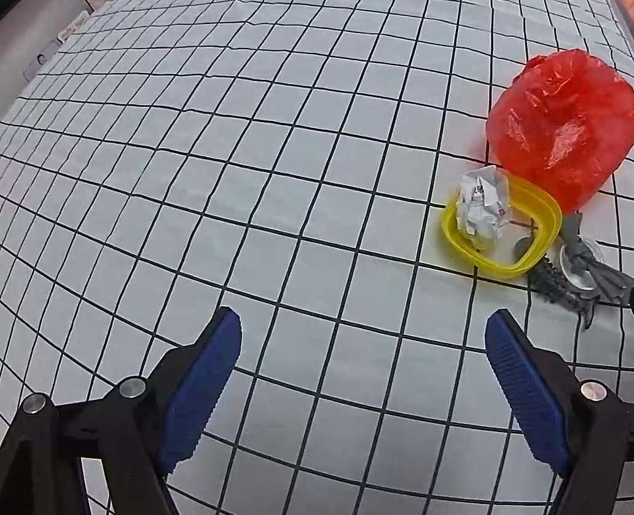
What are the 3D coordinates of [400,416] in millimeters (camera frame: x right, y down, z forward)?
(46, 94, 202)

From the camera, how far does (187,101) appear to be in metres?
0.322

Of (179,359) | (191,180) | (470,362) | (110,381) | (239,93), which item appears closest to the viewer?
(179,359)

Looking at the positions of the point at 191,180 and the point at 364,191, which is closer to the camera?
the point at 364,191

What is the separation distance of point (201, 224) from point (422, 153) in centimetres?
17.3

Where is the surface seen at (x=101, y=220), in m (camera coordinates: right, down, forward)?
(-0.183, -0.026, 0.280)

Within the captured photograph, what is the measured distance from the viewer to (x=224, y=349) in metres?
0.111

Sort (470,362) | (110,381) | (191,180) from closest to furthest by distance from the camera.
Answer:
(470,362)
(110,381)
(191,180)

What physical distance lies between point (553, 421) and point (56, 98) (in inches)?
21.57

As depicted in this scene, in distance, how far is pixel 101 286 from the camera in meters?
0.256

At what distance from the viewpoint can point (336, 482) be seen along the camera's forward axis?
0.191 metres

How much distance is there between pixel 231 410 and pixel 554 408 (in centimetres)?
18.9

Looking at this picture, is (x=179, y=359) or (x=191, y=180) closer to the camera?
(x=179, y=359)

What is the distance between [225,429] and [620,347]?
264mm

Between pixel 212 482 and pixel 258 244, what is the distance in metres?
0.161

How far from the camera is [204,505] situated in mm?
192

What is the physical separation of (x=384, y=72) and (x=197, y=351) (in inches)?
11.68

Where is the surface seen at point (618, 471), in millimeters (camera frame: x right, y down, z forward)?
(55, 44, 46)

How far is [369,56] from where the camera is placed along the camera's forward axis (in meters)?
0.316

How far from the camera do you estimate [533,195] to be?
21.3cm

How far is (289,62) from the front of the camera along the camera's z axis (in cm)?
32.4

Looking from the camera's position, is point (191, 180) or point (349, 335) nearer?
point (349, 335)

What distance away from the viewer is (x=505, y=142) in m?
0.209
